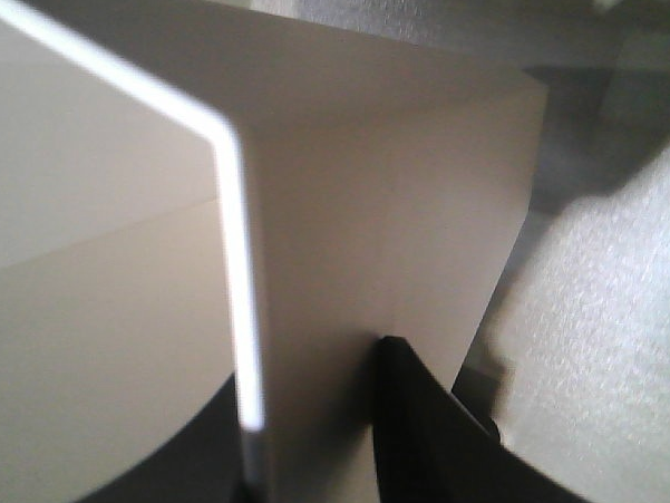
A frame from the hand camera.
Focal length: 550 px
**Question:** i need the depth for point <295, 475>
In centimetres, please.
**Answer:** 8.6cm

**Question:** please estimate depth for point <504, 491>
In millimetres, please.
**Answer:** 68mm

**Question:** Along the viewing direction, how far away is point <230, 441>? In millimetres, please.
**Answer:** 77mm

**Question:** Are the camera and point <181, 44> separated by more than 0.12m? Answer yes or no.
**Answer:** No

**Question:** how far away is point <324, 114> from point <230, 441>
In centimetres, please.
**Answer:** 4.6cm

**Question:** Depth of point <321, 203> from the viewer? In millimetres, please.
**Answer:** 73mm

